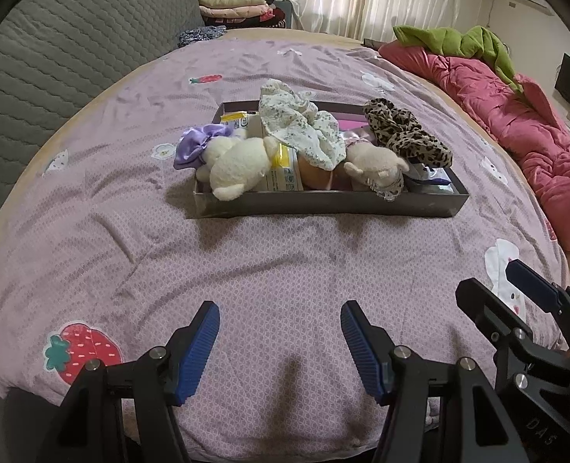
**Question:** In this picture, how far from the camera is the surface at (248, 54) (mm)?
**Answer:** approx. 563 millimeters

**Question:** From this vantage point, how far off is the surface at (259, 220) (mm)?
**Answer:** approx. 207 millimeters

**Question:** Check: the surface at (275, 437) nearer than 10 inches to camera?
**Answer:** yes

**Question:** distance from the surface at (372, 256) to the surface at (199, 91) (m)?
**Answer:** approx. 0.444 meters

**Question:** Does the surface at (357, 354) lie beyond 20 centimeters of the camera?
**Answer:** no

